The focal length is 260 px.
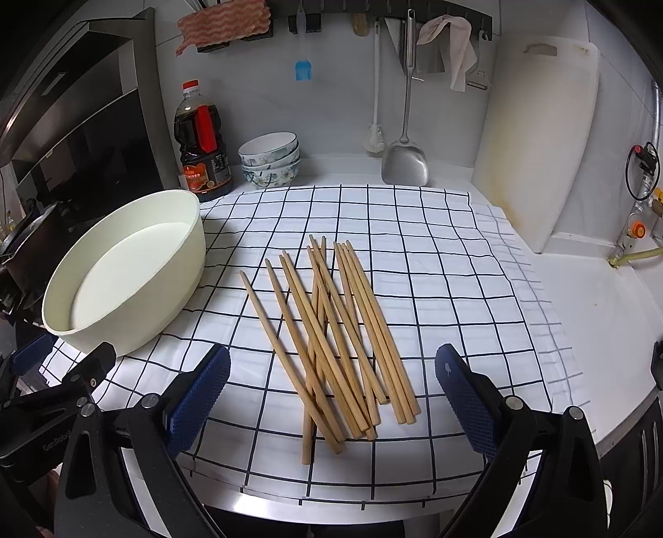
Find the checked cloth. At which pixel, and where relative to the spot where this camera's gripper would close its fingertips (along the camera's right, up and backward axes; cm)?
[435, 290], offset (11.9, 2.8, -15.3)

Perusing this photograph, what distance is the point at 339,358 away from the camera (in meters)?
0.225

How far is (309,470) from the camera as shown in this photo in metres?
0.153

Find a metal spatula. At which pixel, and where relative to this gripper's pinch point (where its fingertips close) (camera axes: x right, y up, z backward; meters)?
[406, 162], offset (0.134, 0.259, -0.290)

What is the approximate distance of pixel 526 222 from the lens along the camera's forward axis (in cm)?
34.3

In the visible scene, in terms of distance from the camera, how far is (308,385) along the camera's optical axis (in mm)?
203

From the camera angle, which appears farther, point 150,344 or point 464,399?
point 150,344

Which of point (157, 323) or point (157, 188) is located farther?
point (157, 188)

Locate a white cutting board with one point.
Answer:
[539, 137]

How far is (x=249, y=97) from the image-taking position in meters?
0.404

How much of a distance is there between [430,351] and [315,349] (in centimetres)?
10.9

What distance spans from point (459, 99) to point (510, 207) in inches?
10.08

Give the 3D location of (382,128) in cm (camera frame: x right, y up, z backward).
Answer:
(10.2, 32.2, -45.3)

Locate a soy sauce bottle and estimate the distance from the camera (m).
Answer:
(203, 141), 0.379 m

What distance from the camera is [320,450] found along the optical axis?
0.165m

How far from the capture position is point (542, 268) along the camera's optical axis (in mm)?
307

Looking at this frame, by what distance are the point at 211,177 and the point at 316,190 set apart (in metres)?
0.216

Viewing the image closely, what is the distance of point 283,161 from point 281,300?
27.4cm

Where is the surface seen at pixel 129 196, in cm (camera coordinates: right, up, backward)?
(-51.0, 21.6, -45.8)

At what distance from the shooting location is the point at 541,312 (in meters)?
0.247

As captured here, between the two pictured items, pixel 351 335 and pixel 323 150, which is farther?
pixel 323 150
